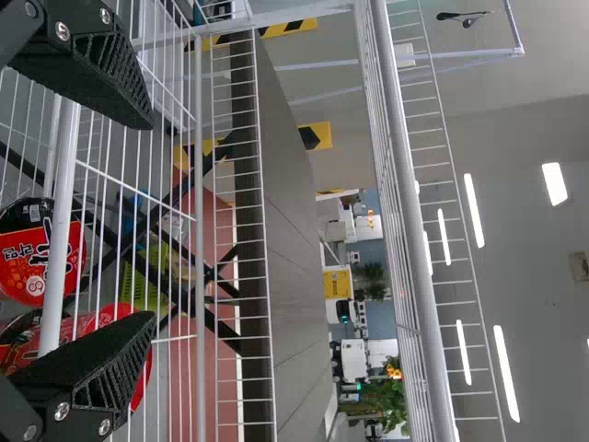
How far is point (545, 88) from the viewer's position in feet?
4.926

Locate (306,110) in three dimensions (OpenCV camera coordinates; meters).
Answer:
(0.039, -0.512, 1.717)

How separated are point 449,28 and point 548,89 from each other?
52.0 centimetres

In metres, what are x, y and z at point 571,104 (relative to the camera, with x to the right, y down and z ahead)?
(1.159, -0.488, 1.528)

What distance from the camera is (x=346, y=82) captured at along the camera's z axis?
5.618ft

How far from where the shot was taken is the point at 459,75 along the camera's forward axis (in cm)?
160.0

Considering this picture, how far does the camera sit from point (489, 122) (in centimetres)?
163.1

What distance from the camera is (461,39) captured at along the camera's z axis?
5.398 ft

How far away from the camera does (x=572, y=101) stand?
1.506 m

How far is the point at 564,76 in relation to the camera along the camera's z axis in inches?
58.94

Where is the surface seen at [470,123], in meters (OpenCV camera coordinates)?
(0.777, -0.430, 1.630)

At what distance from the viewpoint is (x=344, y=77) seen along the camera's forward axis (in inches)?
67.75

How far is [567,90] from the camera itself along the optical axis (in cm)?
147.9

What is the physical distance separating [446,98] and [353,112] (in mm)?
407

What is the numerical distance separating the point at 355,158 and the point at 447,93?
53.5 centimetres

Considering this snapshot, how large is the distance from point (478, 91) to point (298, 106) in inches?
31.36
